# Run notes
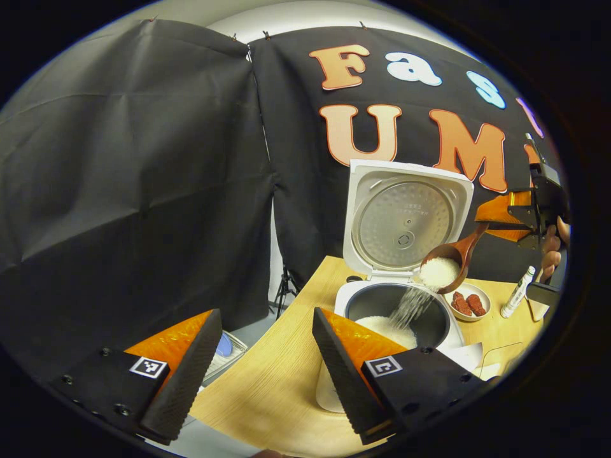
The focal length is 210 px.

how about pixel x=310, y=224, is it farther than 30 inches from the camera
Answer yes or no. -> Yes.
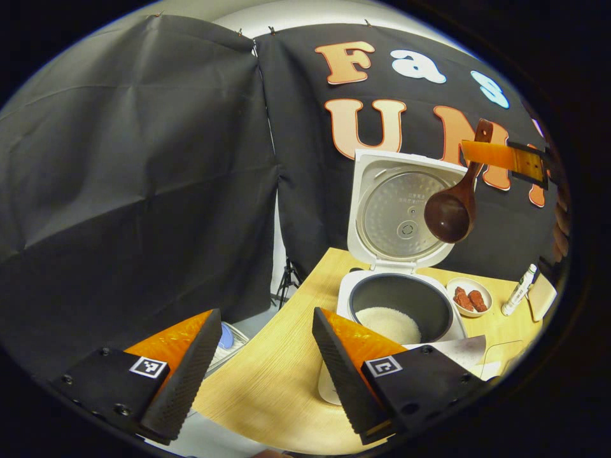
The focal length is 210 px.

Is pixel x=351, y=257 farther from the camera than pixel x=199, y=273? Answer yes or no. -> Yes.
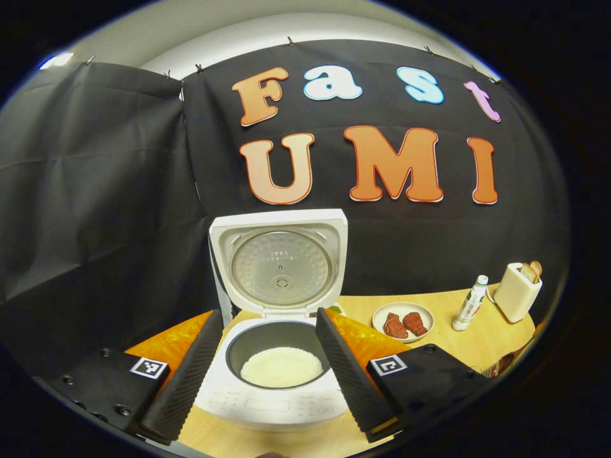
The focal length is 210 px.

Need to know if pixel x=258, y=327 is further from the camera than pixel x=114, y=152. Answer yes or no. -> No.
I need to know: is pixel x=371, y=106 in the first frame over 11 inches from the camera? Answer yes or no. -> Yes.
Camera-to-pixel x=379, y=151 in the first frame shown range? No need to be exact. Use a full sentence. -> The range from the camera to pixel x=379, y=151 in the first frame shown is 29 inches.
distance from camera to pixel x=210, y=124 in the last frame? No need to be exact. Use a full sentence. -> The distance between the lens and pixel x=210, y=124 in the last frame is 33 inches.
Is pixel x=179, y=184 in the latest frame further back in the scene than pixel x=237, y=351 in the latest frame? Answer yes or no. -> Yes.
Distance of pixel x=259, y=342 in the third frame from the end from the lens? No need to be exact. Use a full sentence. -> The distance from the camera to pixel x=259, y=342 in the third frame from the end comes out to 16 inches.
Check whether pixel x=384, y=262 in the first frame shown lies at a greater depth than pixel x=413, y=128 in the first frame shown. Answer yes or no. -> No.
